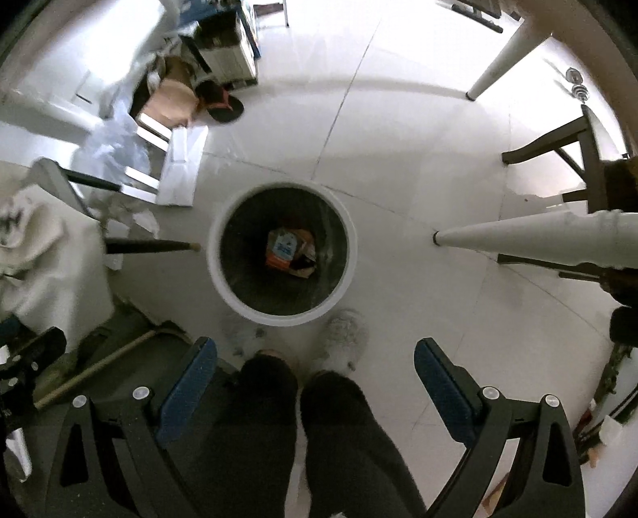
[request] Range to the spot at (199, 252)?
A: 668 mm
B: 366 mm
[reply] A
[request] what is distance between the spot at (176, 324) and the spot at (199, 252)
A: 241 mm
B: 112 mm
C: 165 mm
[reply] A
[request] What is the distance between the spot at (447, 153) and the spot at (436, 185), measured point to point?
A: 60 mm
B: 116 mm
[reply] B
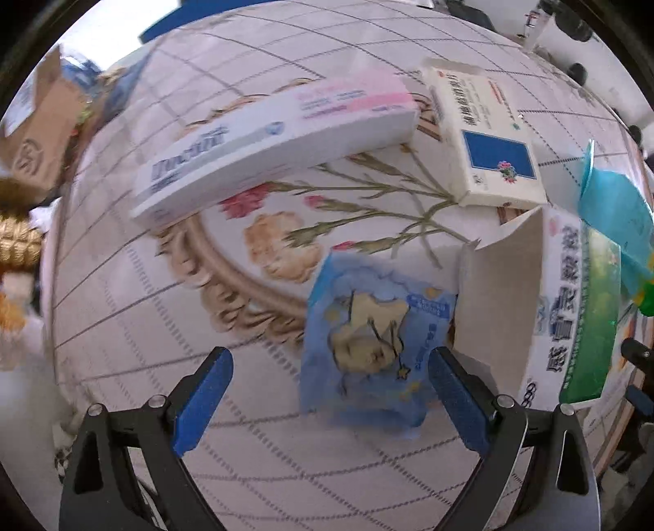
[request] Range to the spot at (165, 420)?
A: 61 mm
B: 92 mm
C: 41 mm
[reply] A
[request] what is distance between the spot at (303, 77) and the spot at (467, 234)
A: 473 mm
B: 217 mm
[reply] B
[request] What is the distance between the spot at (235, 266) and the spot at (383, 487), measured point to point?
A: 232 mm
B: 28 mm
C: 57 mm
D: 115 mm
[reply] A
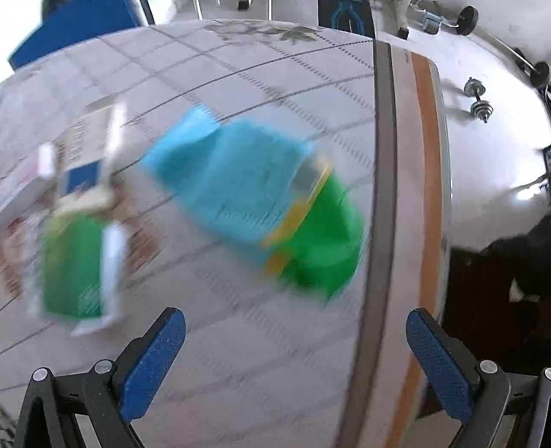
[request] Range to the spot at (102, 196)?
A: 324 mm
B: 141 mm
C: 93 mm
D: 214 mm
[reply] D
[request] what is distance between the spot at (102, 196) and the spot at (123, 195)
A: 27 mm
B: 46 mm
C: 16 mm
[reply] A
[request] What is the distance between the spot at (93, 262) and the spot at (404, 53), measured point to point?
A: 773 mm
B: 1404 mm
C: 426 mm
D: 235 mm
[reply] C
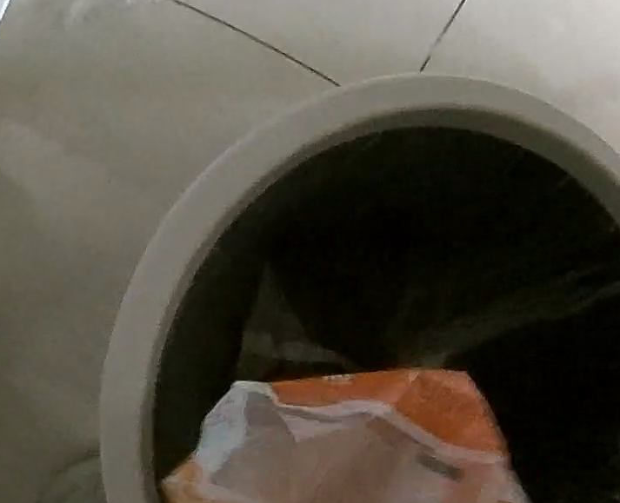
[request] Range to the spot at (26, 368)?
A: 188 mm
B: 413 mm
C: 279 mm
[reply] B
[request] what is distance between the spot at (394, 42) and the spot at (380, 40)
Answer in millimeters. Roughly is fine.
[reply] 13 mm
[request] What is the distance between the spot at (113, 1) and the spot at (26, 368), measured point to point?
A: 339 mm
B: 241 mm
[reply] A
